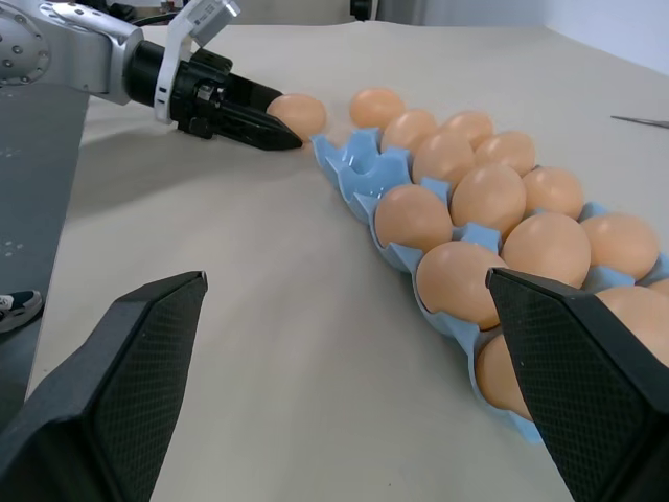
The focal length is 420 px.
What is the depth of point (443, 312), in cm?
18.5
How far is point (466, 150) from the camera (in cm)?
26.8
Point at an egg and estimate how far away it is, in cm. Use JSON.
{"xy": [452, 272], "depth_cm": 18.8}
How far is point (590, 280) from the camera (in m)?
0.210
